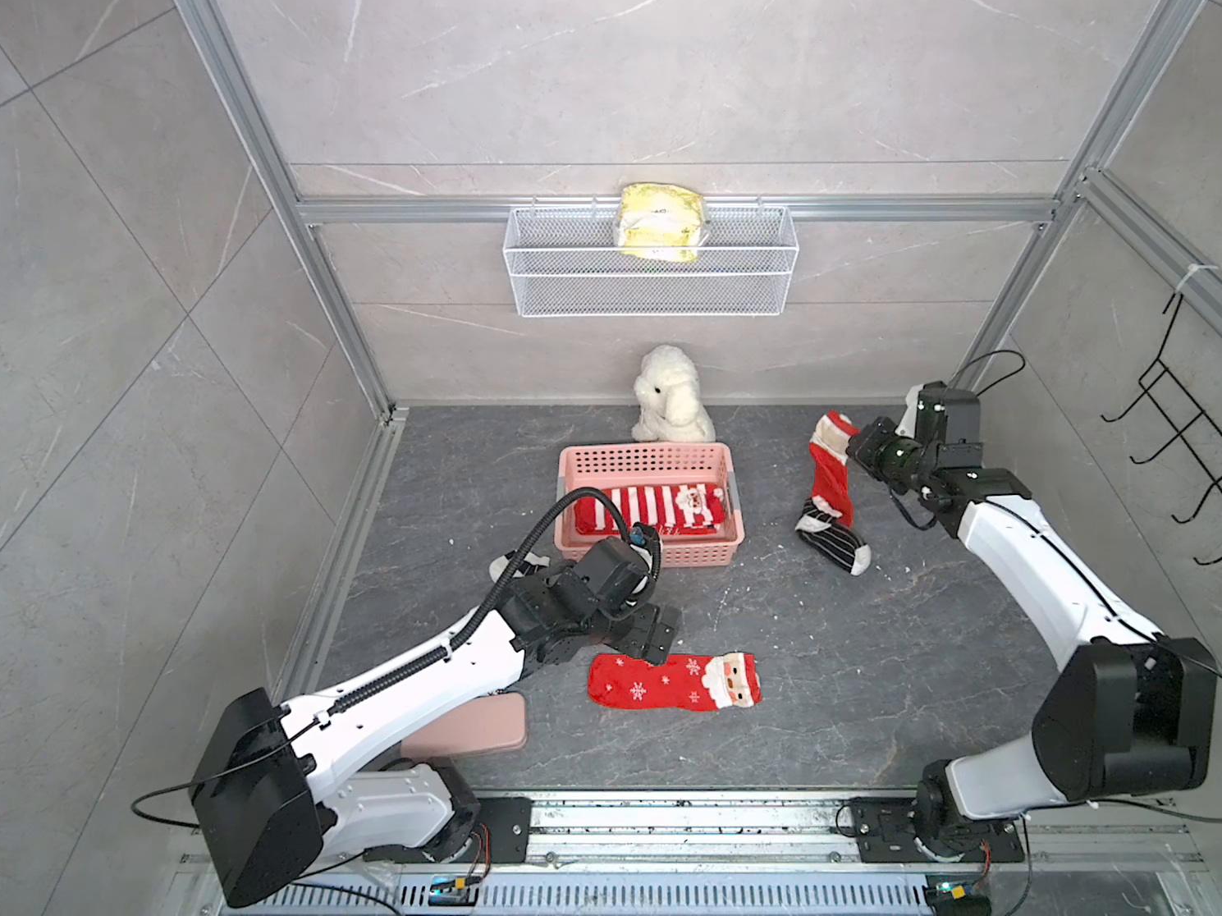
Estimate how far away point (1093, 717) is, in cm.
42.9
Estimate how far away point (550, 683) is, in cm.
87.3
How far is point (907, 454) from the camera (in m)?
0.725
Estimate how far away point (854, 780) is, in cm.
79.3
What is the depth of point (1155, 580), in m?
0.794
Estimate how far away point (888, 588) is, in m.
0.969
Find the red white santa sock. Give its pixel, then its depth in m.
(664, 506), 1.022 m
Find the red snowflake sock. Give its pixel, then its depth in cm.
(697, 684), 85.8 cm
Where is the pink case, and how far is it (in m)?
(492, 722), 0.841 m
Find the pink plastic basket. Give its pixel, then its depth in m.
(579, 464), 1.077 m
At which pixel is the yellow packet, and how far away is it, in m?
(656, 222), 0.876 m
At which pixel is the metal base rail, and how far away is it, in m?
(1151, 860), 0.741 m
